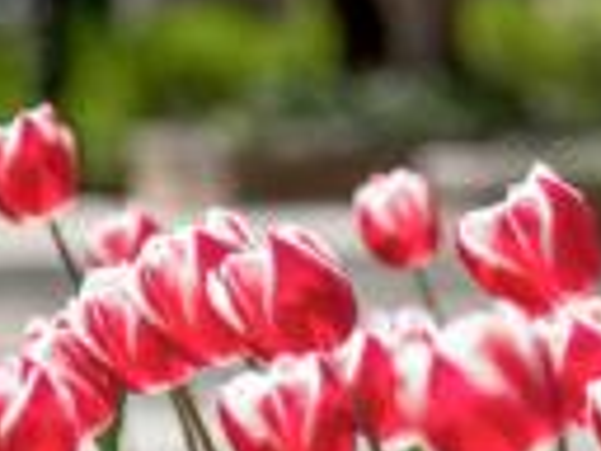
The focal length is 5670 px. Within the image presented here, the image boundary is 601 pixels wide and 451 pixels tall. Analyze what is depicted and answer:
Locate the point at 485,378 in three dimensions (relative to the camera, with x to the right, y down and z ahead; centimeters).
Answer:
(9, 7, 277)

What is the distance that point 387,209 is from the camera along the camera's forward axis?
4.36 meters

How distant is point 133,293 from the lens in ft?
11.2

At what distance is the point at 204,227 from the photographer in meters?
3.39

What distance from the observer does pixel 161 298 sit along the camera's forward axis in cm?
336

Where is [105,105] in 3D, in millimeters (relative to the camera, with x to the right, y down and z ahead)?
(-1153, -708, 33509)

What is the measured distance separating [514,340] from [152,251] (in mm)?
592

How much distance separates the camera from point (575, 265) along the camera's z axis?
142 inches

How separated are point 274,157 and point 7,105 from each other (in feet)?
18.1

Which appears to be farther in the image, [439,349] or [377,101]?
[377,101]

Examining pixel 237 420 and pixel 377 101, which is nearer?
pixel 237 420

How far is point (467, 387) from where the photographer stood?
2770mm

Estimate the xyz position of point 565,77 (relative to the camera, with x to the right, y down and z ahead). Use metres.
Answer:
(1.59, -0.88, 33.94)

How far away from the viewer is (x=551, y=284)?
3.61 meters

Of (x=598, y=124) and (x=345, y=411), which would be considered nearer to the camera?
(x=345, y=411)

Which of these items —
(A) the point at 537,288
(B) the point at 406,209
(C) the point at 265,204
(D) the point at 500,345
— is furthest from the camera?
(C) the point at 265,204

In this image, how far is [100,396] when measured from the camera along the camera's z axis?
11.5ft

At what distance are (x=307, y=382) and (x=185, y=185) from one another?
27.1 meters

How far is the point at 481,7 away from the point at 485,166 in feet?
17.3

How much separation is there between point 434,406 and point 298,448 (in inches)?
17.6

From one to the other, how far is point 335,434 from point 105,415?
328mm

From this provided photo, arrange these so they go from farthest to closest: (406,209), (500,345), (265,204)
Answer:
(265,204), (406,209), (500,345)

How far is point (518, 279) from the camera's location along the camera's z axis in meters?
3.62
